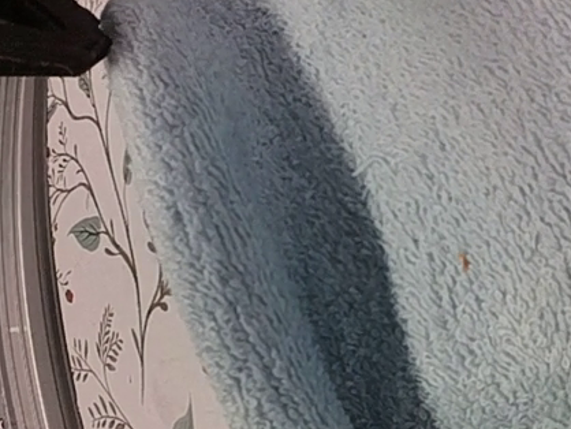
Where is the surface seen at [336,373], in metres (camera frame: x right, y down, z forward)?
(0.009, 0.030, 0.085)

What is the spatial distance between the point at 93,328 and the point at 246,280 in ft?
0.418

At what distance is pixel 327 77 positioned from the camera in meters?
0.100

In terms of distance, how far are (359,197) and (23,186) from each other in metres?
0.248

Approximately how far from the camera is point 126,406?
15.9 centimetres

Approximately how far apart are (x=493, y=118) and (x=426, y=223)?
0.022m

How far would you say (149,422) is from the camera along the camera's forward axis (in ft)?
0.488

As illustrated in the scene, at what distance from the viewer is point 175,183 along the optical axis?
0.287 feet

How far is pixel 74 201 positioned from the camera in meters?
0.202

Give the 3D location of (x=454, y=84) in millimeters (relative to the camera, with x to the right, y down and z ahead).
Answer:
(30, -24, 79)

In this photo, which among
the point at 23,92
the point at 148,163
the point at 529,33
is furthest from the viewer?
the point at 23,92

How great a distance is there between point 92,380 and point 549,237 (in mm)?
180

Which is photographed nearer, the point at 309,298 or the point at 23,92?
the point at 309,298

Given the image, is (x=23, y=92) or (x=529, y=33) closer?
(x=529, y=33)

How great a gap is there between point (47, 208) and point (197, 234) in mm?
190

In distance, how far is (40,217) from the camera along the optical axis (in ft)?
0.796

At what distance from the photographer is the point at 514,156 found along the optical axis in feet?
0.228

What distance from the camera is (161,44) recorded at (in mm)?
101

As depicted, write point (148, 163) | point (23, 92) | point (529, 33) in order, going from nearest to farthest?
point (529, 33) → point (148, 163) → point (23, 92)

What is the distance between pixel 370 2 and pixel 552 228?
2.44 inches

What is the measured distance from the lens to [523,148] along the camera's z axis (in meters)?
0.068

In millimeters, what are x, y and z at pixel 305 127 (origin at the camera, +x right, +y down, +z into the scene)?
(4, -19, 100)
